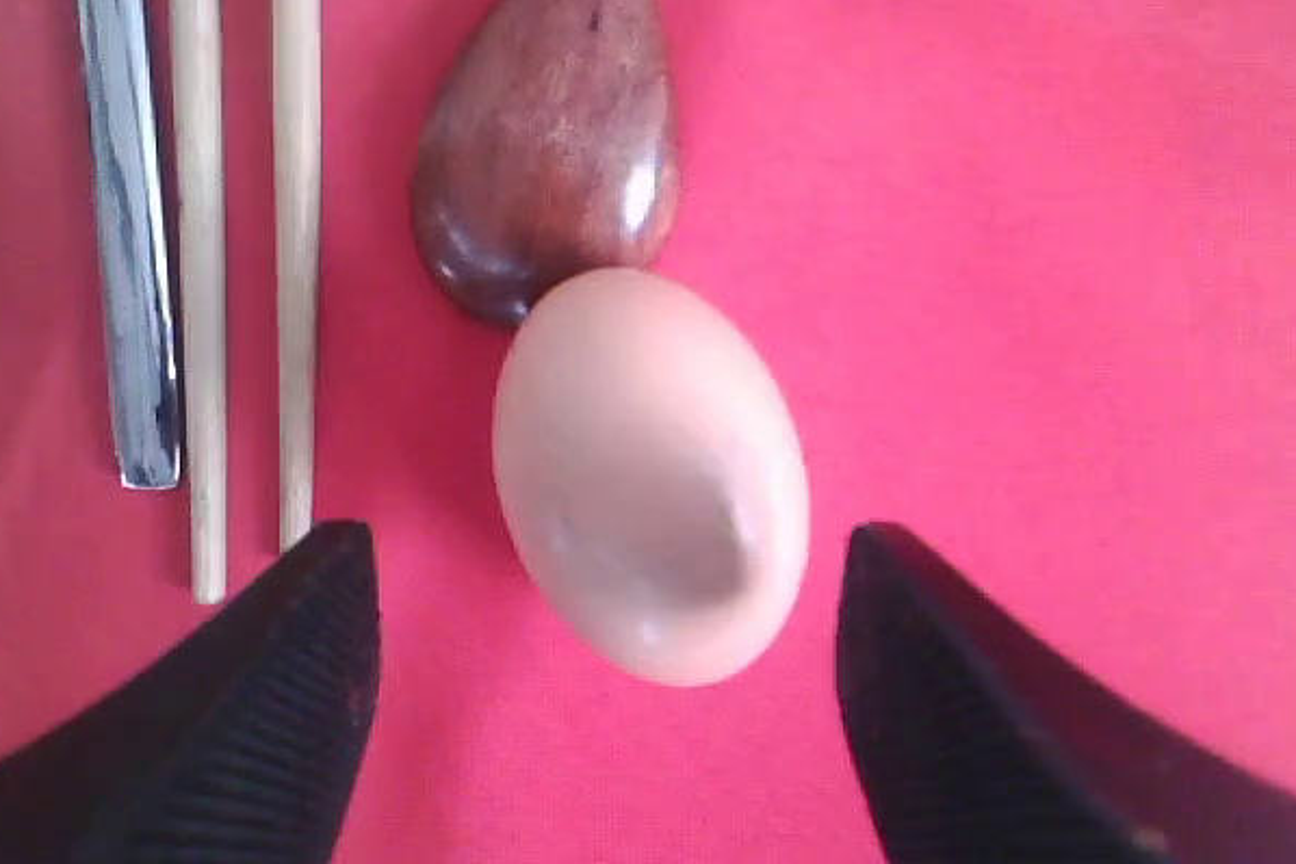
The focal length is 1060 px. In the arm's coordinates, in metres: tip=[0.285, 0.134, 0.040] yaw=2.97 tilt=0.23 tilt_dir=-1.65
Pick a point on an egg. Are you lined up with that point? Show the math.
Egg: pixel (651, 470)
Spot straight below the gripper: (616, 556)
Gap right in the picture ≈ 0.004 m
Gap up in the picture ≈ 0.011 m
Picture right, in the arm's axes = (cos(yaw), sin(yaw)) = (cos(2.97), sin(2.97)) = (-0.985, 0.171)
Picture up, in the arm's axes = (-sin(yaw), cos(yaw)) = (-0.171, -0.985)
Move = gap right * picture right + gap up * picture up = 0.004 * (-0.985, 0.171) + 0.011 * (-0.171, -0.985) = (-0.006, -0.010) m
Target = tip + move = (0.285, 0.134) + (-0.006, -0.010) = (0.279, 0.124) m
Length of the move = sqrt((-0.006)^2 + (-0.010)^2) = 0.012 m
Lined up (within 0.02 m)? 0.012 < 0.02, so yes
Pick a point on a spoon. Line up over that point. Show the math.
Spoon: pixel (549, 150)
Spot straight below the gripper: (616, 556)
Gap right in the picture ≈ -0.011 m
Gap up in the picture ≈ 0.051 m
Picture right, in the arm's axes = (cos(yaw), sin(yaw)) = (cos(2.97), sin(2.97)) = (-0.985, 0.171)
Picture up, in the arm's axes = (-sin(yaw), cos(yaw)) = (-0.171, -0.985)
Move = gap right * picture right + gap up * picture up = -0.011 * (-0.985, 0.171) + 0.051 * (-0.171, -0.985) = (0.002, -0.052) m
Target = tip + move = (0.285, 0.134) + (0.002, -0.052) = (0.287, 0.082) m
Length of the move = sqrt(0.002^2 + (-0.052)^2) = 0.052 m
Lined up before the move (within 0.02 m)? 0.052 >= 0.02, so no
